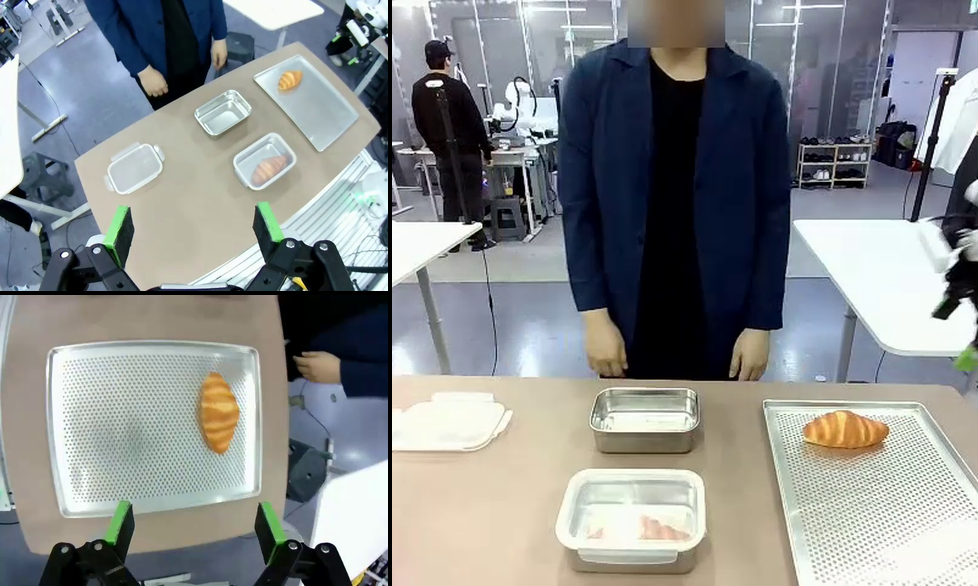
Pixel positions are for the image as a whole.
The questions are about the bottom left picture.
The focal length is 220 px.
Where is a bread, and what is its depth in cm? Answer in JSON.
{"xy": [219, 411], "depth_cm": 36.3}
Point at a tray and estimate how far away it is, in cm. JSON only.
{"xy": [122, 416], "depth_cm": 36.4}
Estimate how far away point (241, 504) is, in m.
0.452
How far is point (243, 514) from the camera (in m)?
0.459
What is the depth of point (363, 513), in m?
0.633
